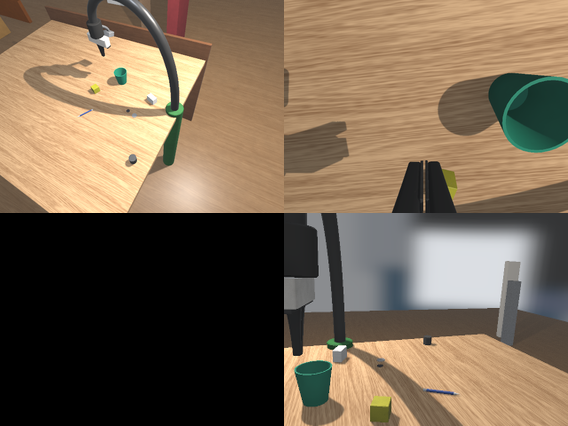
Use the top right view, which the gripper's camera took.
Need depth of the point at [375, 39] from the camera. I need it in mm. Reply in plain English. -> Close to 217 millimeters.
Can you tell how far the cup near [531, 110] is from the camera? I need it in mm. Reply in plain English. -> Around 221 millimeters.
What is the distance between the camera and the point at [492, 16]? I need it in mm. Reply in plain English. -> 207 millimeters or so.
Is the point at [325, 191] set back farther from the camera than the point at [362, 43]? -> yes
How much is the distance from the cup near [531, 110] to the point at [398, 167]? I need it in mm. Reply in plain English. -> Looks like 196 millimeters.
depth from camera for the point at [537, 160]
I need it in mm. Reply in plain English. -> I'd say 272 millimeters.
